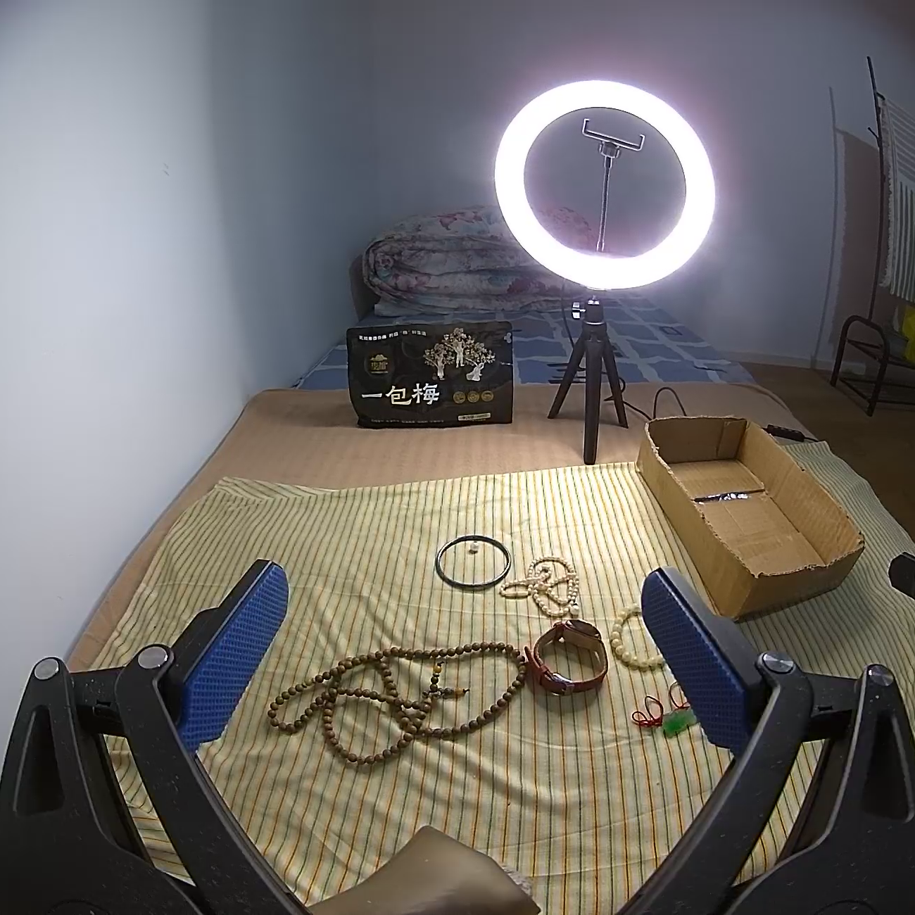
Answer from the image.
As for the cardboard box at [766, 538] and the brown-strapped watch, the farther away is the cardboard box.
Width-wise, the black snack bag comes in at 147 millimetres.
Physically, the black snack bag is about 235 millimetres in length.
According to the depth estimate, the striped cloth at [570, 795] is 203 millimetres from the camera.
